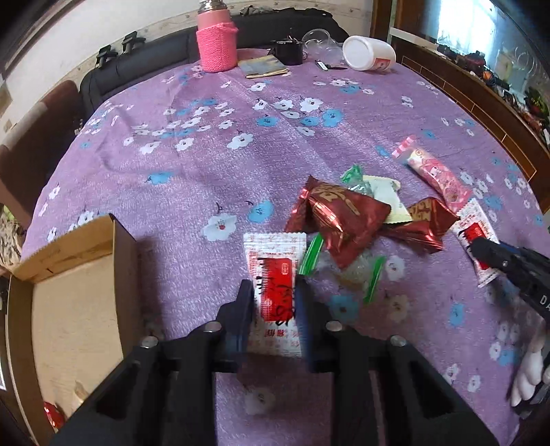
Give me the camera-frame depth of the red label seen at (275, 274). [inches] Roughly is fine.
~5 inches
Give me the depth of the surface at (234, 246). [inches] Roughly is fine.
~6 inches
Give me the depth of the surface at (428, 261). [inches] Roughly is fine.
~5 inches
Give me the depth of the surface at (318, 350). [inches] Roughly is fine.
~3 inches
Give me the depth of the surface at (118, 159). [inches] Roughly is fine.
~8 inches
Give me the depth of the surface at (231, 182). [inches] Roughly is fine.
~7 inches
